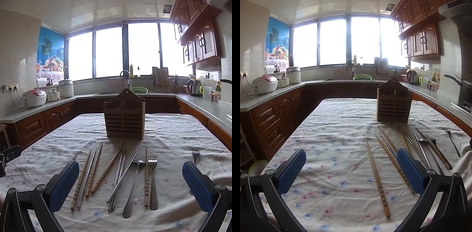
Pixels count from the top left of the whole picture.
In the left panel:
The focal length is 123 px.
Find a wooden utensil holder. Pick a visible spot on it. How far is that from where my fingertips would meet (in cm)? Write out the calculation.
Where the fingertips would meet: pixel (131, 159), depth ≈ 12.9 cm
Wooden utensil holder: pixel (124, 117), depth ≈ 44.3 cm
Forward = object depth - fingertip depth = 44.3 - 12.9 = 31.4 cm
Right of the fingertips ≈ -2.2 cm
Down from the fingertips ≈ -6.5 cm
Distance = √(forward² + right² + down²) = √(31.4² + (-2.2)² + (-6.5)²) = 32.1 cm
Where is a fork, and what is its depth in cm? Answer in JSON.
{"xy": [153, 180], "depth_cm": 25.2}
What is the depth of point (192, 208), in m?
0.16
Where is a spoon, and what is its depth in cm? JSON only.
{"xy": [134, 186], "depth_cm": 23.8}
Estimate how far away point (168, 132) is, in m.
0.50
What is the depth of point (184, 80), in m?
1.85
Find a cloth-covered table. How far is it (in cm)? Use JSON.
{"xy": [177, 132], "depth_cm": 49.8}
